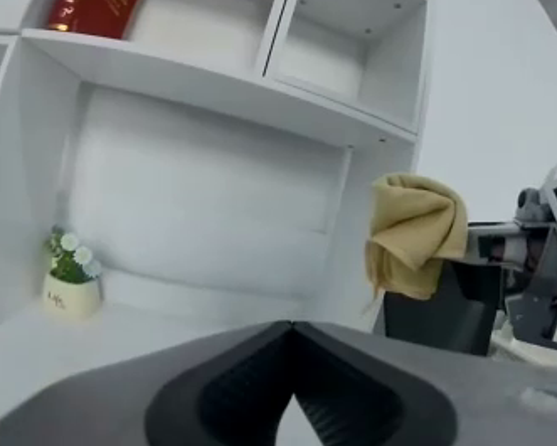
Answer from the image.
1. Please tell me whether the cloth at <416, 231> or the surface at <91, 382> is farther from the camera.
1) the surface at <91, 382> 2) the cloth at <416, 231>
2) the cloth at <416, 231>
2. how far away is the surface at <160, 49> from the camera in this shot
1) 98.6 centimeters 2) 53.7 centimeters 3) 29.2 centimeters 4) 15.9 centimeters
3) 29.2 centimeters
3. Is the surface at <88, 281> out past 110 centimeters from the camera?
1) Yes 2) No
2) No
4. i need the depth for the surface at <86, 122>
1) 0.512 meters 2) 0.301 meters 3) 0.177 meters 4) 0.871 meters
1) 0.512 meters
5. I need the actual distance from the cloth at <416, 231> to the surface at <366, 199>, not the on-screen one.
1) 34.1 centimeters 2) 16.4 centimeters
1) 34.1 centimeters
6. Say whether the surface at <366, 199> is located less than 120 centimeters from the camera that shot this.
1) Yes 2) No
1) Yes
